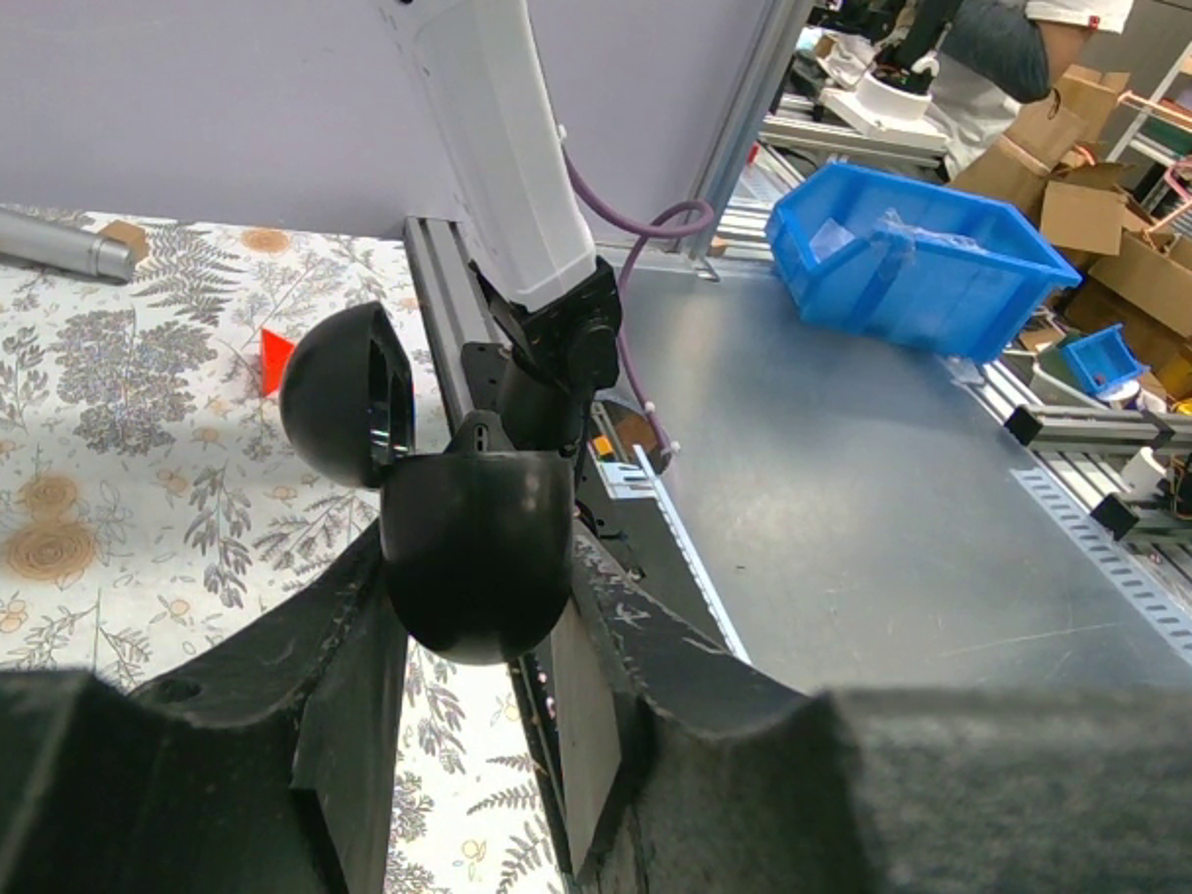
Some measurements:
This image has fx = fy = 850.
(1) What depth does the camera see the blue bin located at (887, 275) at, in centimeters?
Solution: 77 cm.
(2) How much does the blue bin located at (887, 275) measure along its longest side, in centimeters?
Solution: 26 cm.
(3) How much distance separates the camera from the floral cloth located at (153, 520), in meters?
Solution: 0.47 m.
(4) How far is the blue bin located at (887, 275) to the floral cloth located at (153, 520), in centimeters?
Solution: 65 cm.
